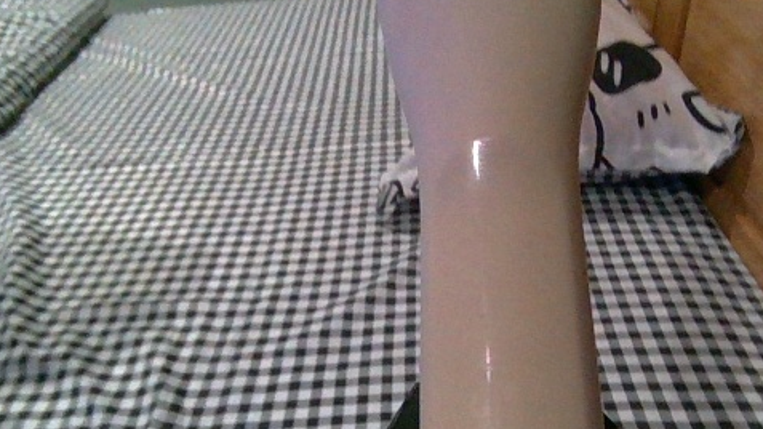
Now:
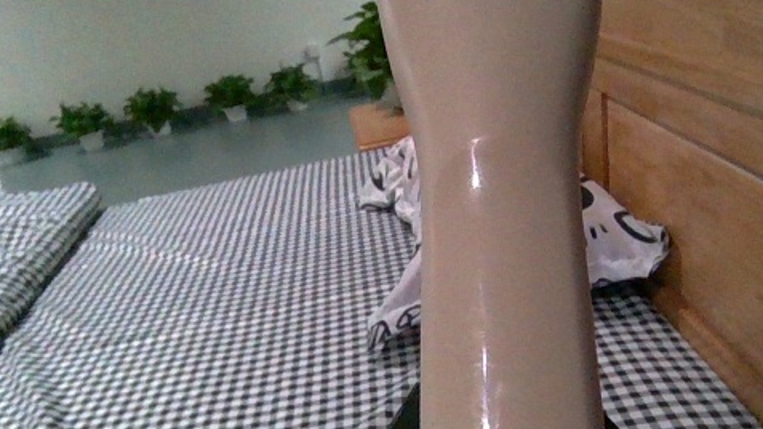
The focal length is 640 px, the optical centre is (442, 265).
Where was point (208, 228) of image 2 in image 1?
[221, 51]
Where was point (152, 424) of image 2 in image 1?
[134, 260]
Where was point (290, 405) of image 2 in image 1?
[284, 260]
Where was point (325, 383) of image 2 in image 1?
[325, 241]
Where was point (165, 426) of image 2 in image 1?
[148, 264]
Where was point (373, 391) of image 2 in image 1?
[377, 257]
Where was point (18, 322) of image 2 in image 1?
[5, 129]
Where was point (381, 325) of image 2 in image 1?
[394, 185]
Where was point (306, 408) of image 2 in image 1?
[301, 266]
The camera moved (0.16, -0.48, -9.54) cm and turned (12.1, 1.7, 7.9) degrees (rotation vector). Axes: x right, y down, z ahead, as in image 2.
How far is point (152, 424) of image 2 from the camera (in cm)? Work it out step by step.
In image 1: (134, 260)
Lens distortion: small
Corrected for the turn = (134, 260) rotated by (-12.1, -1.7, -7.9) degrees = (113, 444)
Parallax in x = 113 - 152 = -39 px
Pixels from centre = 113 - 442 = -329 px
Depth = (focal length * move right - pixels from centre * move ahead) / parallax = (640 * 0.16 - (-329) * (-9.54)) / (-39) = (102.4 - 3138.66) / (-39) = -3036.26 / (-39) = 77.9 cm
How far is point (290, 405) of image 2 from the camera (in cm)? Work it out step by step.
In image 1: (284, 260)
Lens distortion: small
Corrected for the turn = (284, 260) rotated by (-12.1, -1.7, -7.9) degrees = (270, 421)
Parallax in x = 270 - 290 = -20 px
Pixels from centre = 270 - 442 = -172 px
Depth = (focal length * move right - pixels from centre * move ahead) / parallax = (640 * 0.16 - (-172) * (-9.54)) / (-20) = (102.4 - 1640.88) / (-20) = -1538.48 / (-20) = 76.9 cm
